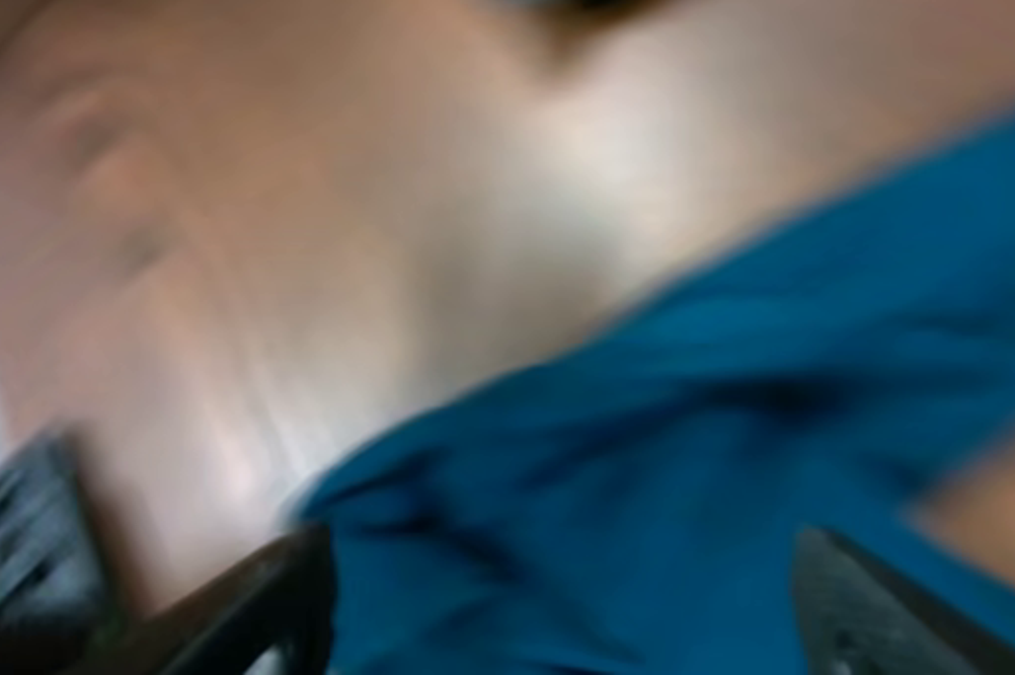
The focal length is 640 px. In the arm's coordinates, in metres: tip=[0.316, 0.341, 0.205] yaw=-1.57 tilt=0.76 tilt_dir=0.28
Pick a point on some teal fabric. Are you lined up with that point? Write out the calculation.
Teal fabric: pixel (567, 520)
Spot straight below the gripper: (693, 528)
Gap right in the picture ≈ -0.057 m
Gap up in the picture ≈ 0.003 m
Picture right, in the arm's axes = (cos(yaw), sin(yaw)) = (cos(-1.57), sin(-1.57)) = (0.001, -1.000)
Picture up, in the arm's axes = (-sin(yaw), cos(yaw)) = (1.000, 0.001)
Move = gap right * picture right + gap up * picture up = -0.057 * (0.001, -1.000) + 0.003 * (1.000, 0.001) = (0.003, 0.057) m
Target = tip + move = (0.316, 0.341) + (0.003, 0.057) = (0.319, 0.398) m
Distance to move = sqrt(0.003^2 + 0.057^2) = 0.057 m
Lined up (within 0.02 m)? 0.057 >= 0.02, so no
